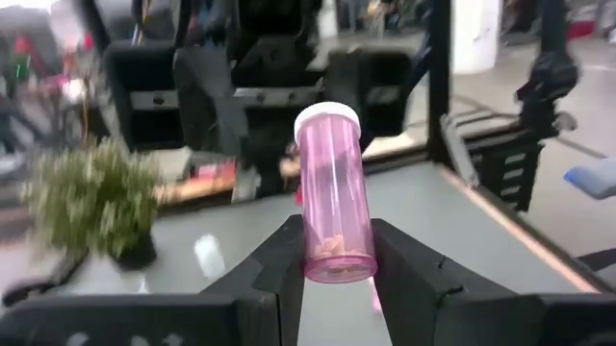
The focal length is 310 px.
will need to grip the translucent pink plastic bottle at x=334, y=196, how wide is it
I'd put it at 2.2 centimeters.

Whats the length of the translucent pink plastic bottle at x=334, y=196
It comes to about 6.6 centimeters.

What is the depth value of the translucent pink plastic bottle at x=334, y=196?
It's about 10.0 centimeters away.

